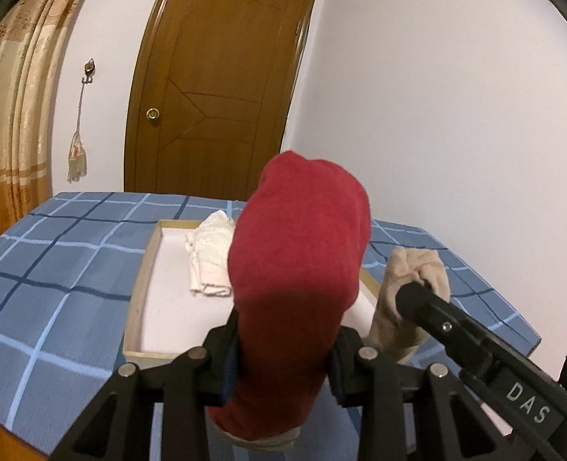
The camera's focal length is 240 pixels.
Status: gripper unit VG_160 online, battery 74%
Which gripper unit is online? VG_160
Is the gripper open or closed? Open, around a dark red object
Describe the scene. A black gripper reaches over a surface covered with a blue checked cloth, where a shallow pale tray holds some bundled beige fabric. A large dark red, rounded object is in front of the tray, between the gripper's parts. Behind are a brown wooden door, a white wall and a patterned curtain with a tassel.
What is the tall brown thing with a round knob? A wooden door
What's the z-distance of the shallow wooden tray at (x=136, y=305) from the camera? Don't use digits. twenty-one centimetres
